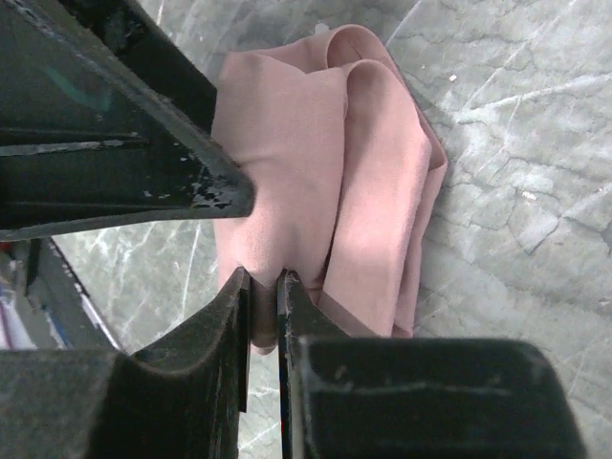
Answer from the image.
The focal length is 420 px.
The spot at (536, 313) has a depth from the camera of 11.3cm.
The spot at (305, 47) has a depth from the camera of 14.3cm.
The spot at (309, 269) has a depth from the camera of 14.4cm.
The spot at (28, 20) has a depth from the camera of 9.0cm.
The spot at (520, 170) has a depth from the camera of 11.3cm.
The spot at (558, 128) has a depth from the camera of 10.7cm.
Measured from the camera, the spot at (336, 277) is 14.5cm away.
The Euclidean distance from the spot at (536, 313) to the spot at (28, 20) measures 14.4cm.
